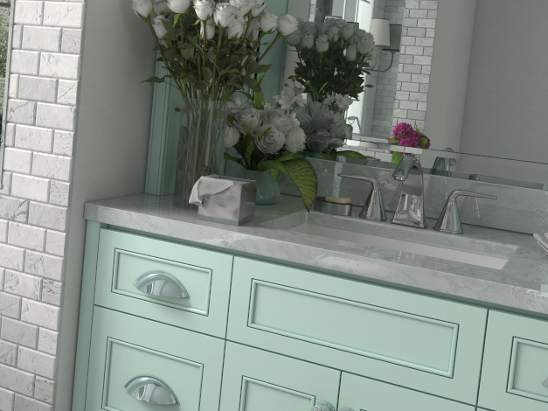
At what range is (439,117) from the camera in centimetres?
239

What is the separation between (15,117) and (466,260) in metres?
1.29

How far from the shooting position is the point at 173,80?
2.27m

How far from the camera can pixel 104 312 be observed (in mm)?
2086

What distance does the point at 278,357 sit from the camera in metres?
1.89

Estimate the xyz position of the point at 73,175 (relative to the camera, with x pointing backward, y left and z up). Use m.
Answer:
(-2.01, 0.53, 0.08)

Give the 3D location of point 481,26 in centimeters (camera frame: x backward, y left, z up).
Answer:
(-232, -62, 53)

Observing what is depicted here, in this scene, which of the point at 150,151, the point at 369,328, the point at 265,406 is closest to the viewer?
the point at 369,328

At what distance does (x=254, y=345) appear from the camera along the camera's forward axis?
1.91 meters

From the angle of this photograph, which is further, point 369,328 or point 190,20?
point 190,20

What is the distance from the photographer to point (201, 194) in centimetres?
197

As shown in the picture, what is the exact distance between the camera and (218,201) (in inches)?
78.0

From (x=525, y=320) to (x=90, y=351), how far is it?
113 centimetres

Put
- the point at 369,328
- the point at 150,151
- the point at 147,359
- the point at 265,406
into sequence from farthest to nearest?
the point at 150,151, the point at 147,359, the point at 265,406, the point at 369,328

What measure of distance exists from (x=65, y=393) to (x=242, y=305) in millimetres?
603

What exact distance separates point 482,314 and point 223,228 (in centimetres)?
63

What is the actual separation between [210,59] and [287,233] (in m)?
0.50

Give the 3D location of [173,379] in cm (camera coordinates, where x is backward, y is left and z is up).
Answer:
(-203, 26, -45)

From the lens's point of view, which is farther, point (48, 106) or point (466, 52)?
point (466, 52)

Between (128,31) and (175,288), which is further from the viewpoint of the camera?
(128,31)

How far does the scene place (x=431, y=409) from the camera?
5.77 feet

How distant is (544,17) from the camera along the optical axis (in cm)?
224

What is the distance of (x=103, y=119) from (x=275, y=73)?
72cm
